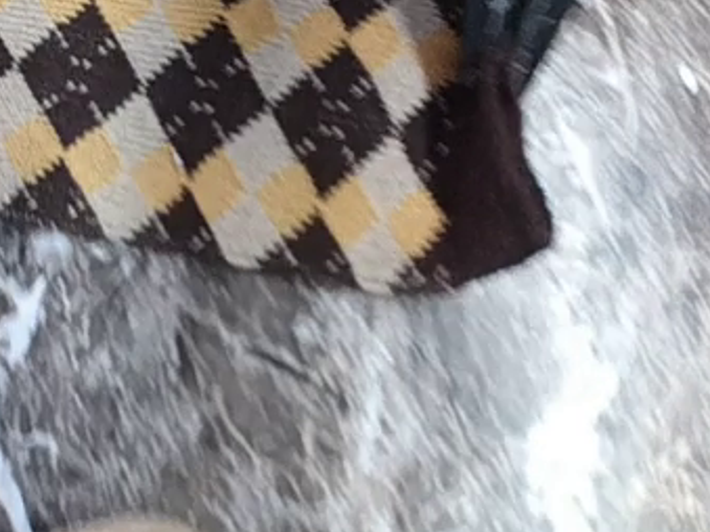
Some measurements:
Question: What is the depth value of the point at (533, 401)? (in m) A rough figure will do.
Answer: ~0.15 m

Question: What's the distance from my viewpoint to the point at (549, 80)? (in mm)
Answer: ~160 mm

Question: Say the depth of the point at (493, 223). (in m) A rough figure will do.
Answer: ~0.14 m

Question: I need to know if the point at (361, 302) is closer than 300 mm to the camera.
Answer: yep

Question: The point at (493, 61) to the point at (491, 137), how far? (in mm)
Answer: ~15 mm

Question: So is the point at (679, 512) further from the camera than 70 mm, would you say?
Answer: yep

